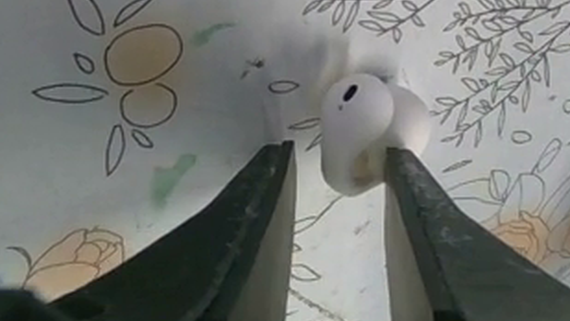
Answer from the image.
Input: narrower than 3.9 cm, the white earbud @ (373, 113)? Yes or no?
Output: yes
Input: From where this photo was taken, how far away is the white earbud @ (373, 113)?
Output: 14.9 cm or so.
